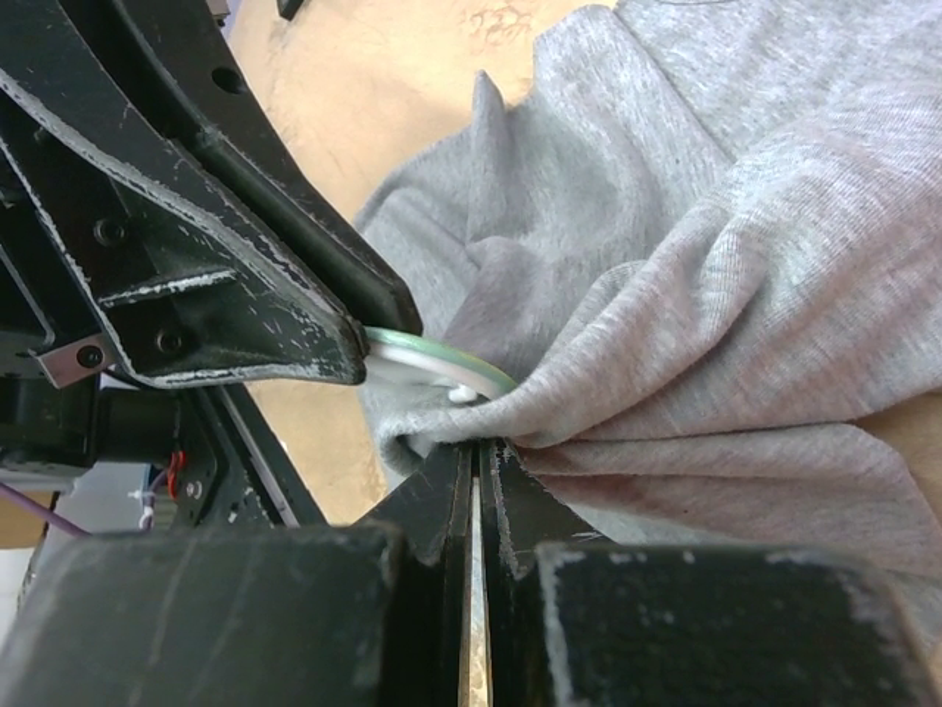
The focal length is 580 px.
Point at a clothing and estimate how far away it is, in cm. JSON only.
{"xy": [688, 242], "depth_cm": 14.4}
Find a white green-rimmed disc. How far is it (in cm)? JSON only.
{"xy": [404, 360], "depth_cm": 11.6}
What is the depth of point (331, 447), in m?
0.355
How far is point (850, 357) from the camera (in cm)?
13.8
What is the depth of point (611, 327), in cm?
13.0
